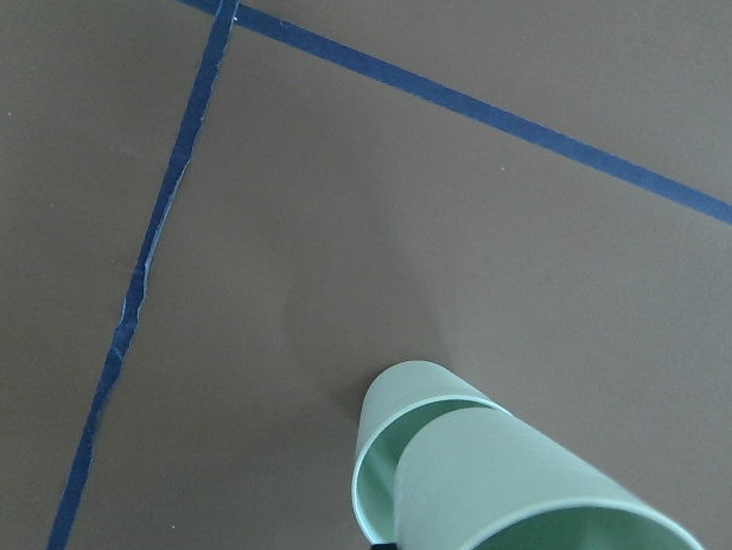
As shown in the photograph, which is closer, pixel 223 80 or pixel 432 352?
pixel 223 80

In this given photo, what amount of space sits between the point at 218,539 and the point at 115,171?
20.3 centimetres

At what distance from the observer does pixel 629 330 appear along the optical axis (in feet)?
1.00

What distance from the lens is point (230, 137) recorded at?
10.82 inches

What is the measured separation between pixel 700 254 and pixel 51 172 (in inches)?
13.47

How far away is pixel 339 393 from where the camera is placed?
0.975 feet

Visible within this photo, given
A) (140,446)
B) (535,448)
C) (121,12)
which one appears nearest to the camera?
(535,448)

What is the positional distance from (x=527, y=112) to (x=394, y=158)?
7.3 cm

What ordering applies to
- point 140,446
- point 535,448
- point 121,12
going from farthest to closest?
point 140,446, point 121,12, point 535,448

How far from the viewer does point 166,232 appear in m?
0.28

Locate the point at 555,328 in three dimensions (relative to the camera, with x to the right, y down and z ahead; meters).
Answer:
(0.104, 0.029, 0.301)

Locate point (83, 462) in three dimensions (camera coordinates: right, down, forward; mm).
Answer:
(-149, 99, 288)

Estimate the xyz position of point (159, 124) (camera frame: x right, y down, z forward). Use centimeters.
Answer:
(-10.2, -7.4, 27.1)

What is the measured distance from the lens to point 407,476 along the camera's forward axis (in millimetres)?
172

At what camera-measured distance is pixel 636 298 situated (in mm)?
303

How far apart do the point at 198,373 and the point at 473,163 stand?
0.594 feet

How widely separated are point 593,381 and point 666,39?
18.4 centimetres

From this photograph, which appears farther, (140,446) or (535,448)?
(140,446)

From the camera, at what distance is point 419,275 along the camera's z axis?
0.958 feet

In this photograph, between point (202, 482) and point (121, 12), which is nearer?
point (121, 12)

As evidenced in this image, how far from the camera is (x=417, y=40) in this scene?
275 millimetres

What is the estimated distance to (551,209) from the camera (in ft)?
0.96

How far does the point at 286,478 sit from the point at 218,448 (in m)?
0.04
